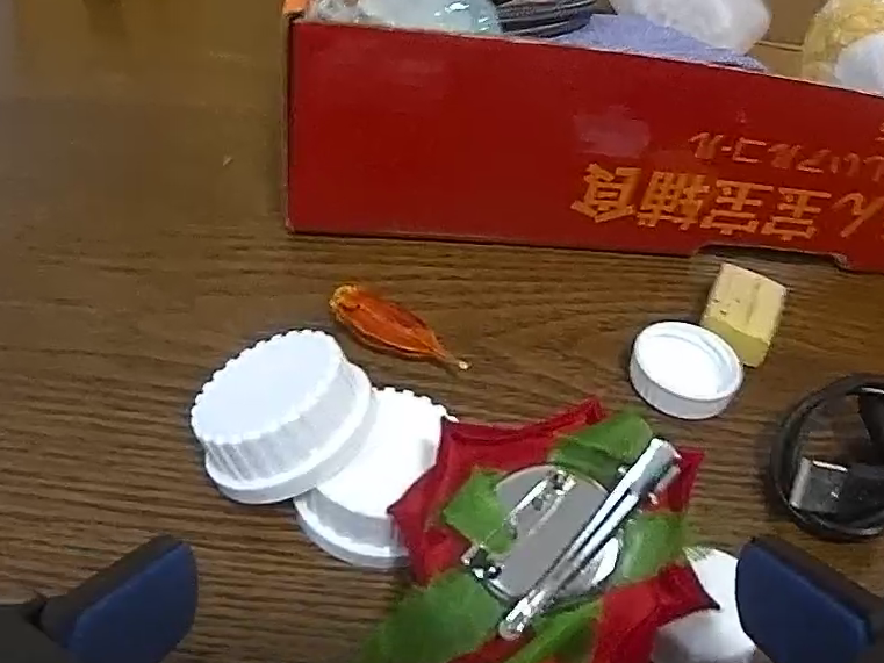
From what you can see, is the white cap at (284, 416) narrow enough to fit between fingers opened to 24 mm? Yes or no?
No.

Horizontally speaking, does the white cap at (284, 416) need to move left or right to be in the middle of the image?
Right.

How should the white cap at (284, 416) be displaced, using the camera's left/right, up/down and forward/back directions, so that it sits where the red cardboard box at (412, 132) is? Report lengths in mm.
22 mm right, 73 mm up, 66 mm forward.

